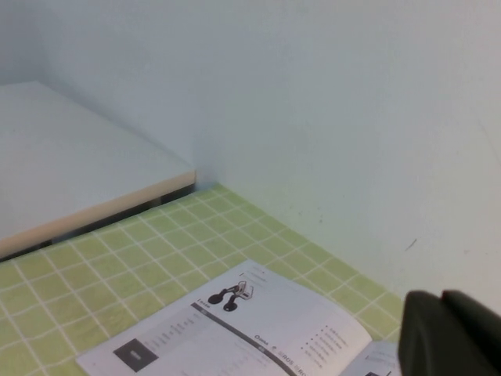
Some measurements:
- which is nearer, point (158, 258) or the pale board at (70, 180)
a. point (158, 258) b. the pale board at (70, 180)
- a
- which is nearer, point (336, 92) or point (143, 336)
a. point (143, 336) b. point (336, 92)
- a
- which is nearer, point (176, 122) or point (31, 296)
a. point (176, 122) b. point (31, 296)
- b
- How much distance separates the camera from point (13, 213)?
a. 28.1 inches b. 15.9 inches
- a
